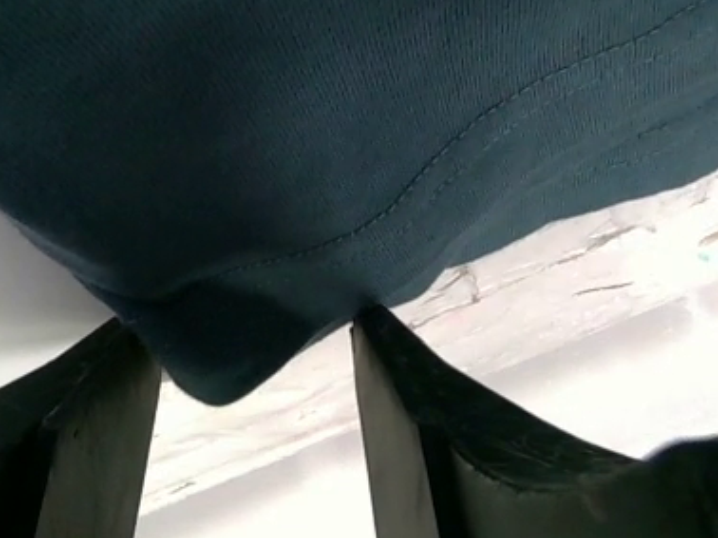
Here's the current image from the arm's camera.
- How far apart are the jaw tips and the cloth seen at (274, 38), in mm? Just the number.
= 75
